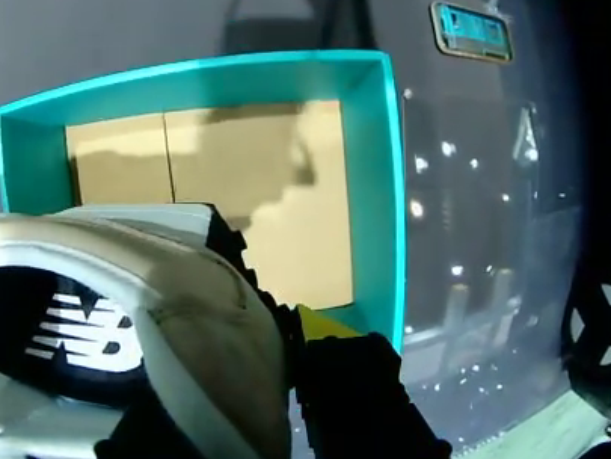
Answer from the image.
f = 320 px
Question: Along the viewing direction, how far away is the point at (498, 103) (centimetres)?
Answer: 41.5 centimetres

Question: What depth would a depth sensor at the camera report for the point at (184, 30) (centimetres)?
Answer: 31.6 centimetres

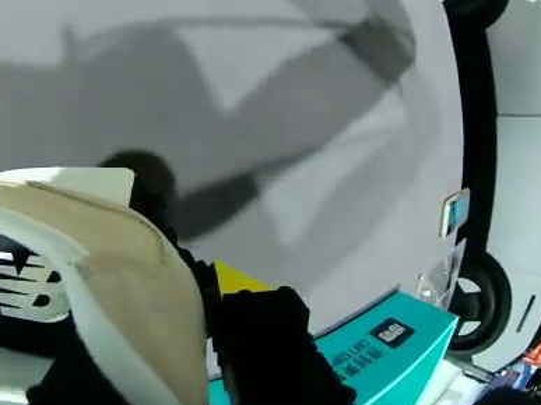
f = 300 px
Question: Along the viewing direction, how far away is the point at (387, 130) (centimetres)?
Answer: 40.0 centimetres

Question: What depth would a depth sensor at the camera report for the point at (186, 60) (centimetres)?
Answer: 23.4 centimetres

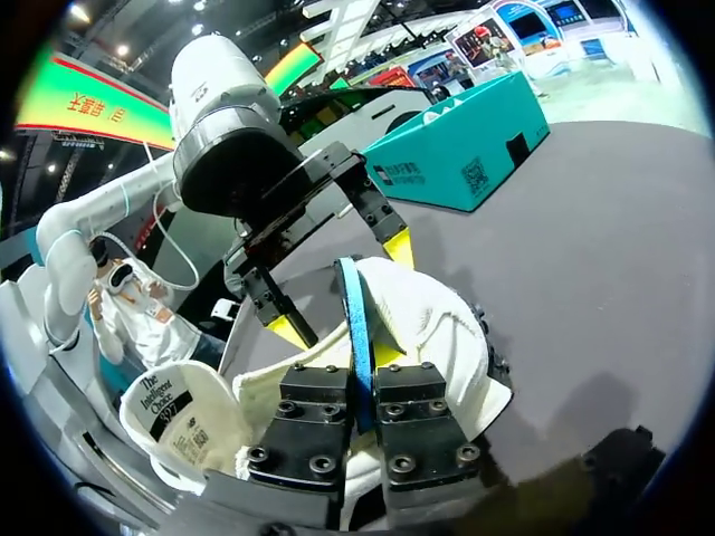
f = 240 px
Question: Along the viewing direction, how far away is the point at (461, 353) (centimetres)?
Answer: 9.3 centimetres

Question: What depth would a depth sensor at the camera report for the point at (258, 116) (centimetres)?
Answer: 11.3 centimetres

